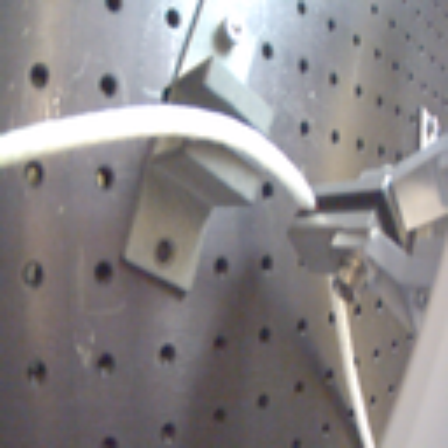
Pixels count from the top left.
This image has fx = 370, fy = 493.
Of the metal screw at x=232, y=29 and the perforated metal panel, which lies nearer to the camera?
The perforated metal panel.
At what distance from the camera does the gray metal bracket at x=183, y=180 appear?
~127 millimeters.
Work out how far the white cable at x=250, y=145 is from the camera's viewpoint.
~105 millimeters.
